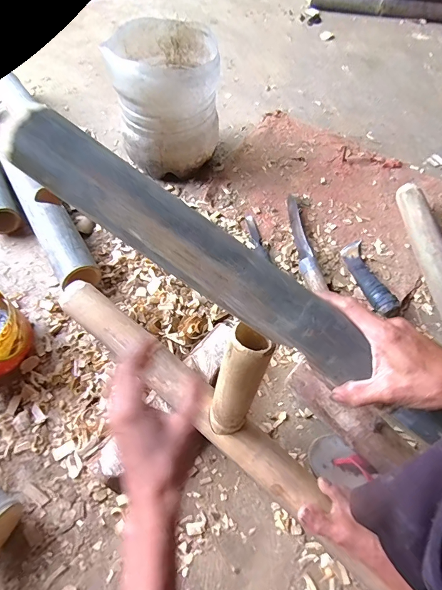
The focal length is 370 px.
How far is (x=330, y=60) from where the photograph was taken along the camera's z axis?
1269 mm

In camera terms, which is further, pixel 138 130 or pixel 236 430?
pixel 138 130

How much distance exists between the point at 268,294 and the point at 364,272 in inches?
19.63

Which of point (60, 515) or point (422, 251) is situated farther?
point (422, 251)

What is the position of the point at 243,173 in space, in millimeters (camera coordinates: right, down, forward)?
(58, -307, 937)

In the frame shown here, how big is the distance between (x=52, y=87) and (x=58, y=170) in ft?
3.228

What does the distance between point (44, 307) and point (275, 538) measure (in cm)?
56.0

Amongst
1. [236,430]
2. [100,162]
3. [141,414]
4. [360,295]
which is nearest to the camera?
[141,414]

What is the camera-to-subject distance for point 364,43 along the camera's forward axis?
1.346m

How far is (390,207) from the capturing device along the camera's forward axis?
899 millimetres

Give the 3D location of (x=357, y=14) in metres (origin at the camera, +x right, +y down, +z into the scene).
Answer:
(0.525, -1.083, 1.427)

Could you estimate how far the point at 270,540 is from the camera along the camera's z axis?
1.757ft

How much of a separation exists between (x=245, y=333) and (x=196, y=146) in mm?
597

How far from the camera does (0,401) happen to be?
2.013ft

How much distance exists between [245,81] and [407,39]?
2.283 ft

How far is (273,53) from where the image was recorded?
4.200 feet

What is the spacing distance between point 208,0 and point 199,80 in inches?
41.25

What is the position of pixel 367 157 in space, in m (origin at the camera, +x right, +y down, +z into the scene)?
(0.394, -0.368, 0.992)

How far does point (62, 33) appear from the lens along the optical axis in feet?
4.160

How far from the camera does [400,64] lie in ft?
4.246

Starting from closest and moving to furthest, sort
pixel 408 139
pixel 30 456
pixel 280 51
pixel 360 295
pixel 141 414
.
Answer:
pixel 141 414
pixel 30 456
pixel 360 295
pixel 408 139
pixel 280 51

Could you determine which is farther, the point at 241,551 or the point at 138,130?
the point at 138,130

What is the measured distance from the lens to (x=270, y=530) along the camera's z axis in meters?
0.542
